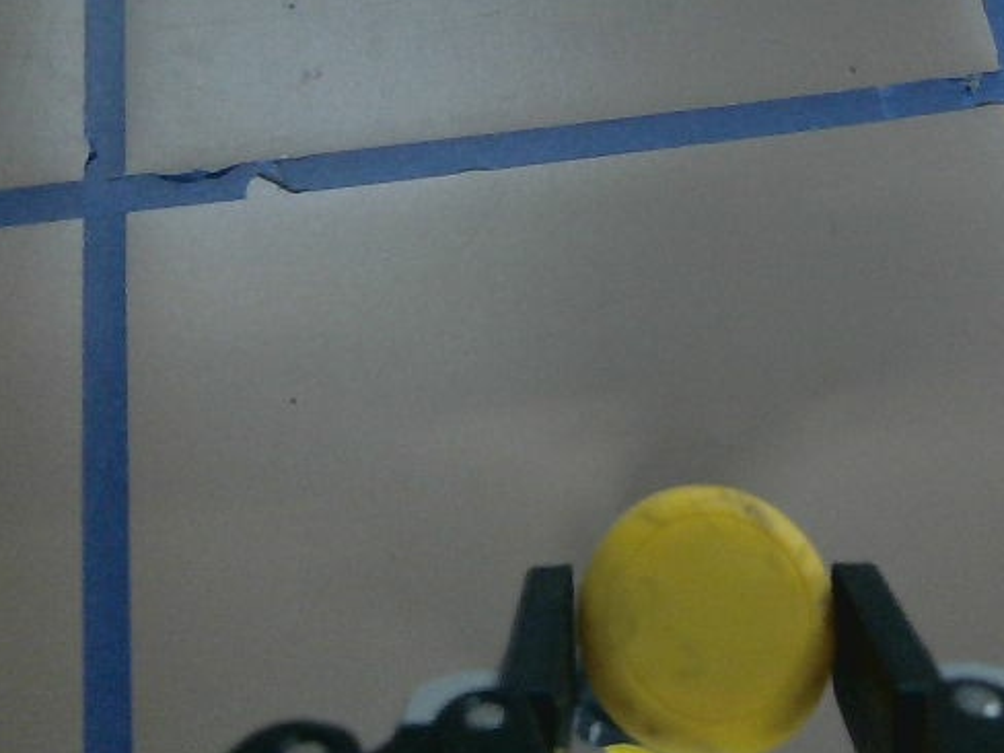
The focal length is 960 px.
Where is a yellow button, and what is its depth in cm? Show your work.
Position in the image: (704, 593)
Endpoints: (581, 625), (830, 625)
Size in pixels = 830 - 581 = 249 px
Real size ≈ 3.7 cm
Depth = focal length · real size / size in pixels = 960 · 3.7 / 249 = 14.3 cm
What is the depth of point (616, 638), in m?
0.139
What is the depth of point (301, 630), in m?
0.214
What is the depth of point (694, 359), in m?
0.235
